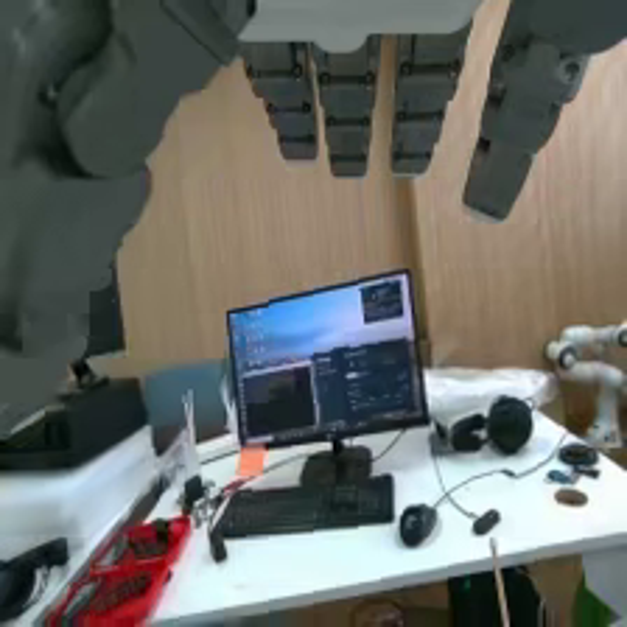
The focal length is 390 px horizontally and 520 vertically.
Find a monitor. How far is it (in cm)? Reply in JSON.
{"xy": [328, 368], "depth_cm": 108.2}
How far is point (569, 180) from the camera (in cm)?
263.7
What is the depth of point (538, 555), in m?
0.689
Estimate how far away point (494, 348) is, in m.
2.526
